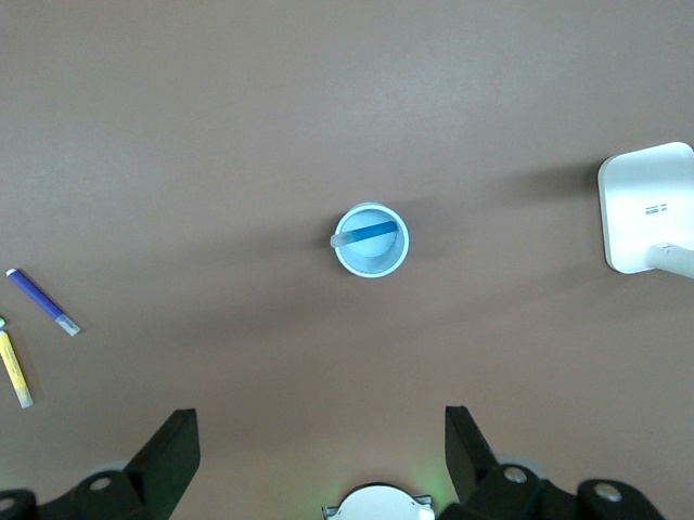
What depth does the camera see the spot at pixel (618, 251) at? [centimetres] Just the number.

58.7

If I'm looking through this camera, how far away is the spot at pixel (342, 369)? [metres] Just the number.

0.655

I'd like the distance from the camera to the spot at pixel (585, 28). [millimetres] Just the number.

529

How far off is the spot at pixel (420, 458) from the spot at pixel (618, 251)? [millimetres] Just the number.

442

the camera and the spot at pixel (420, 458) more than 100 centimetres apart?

no

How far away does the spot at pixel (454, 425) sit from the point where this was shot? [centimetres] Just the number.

13.5

